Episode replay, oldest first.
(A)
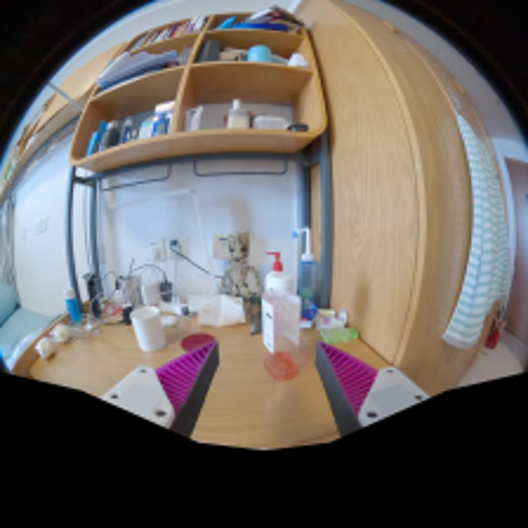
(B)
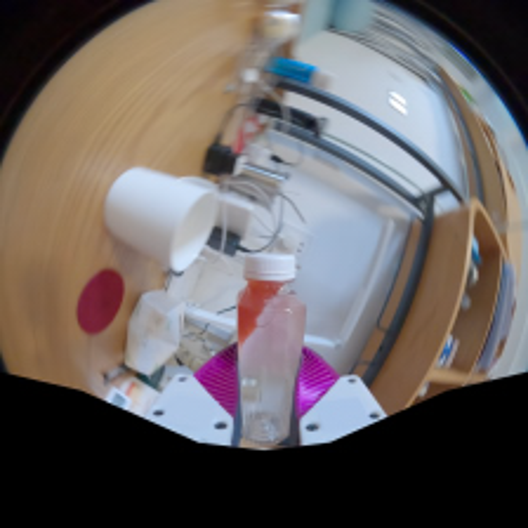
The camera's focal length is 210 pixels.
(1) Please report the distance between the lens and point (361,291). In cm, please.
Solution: 41.4cm
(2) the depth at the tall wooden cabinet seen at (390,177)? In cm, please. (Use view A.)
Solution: 31.3cm
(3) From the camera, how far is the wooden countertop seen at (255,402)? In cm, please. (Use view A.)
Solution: 27.6cm
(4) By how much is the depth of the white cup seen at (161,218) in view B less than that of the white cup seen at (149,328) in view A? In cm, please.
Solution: 25.6cm
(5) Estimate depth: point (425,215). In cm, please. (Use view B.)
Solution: 39.4cm
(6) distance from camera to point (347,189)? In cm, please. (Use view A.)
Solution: 47.0cm
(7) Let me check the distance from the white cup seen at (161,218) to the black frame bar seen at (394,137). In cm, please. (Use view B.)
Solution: 45.0cm
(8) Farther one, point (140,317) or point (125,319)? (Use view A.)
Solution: Point (125,319)
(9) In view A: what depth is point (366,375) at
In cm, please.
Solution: 9.1cm
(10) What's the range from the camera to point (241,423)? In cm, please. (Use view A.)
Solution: 22.9cm
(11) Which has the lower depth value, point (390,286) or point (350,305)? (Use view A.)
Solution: Point (390,286)
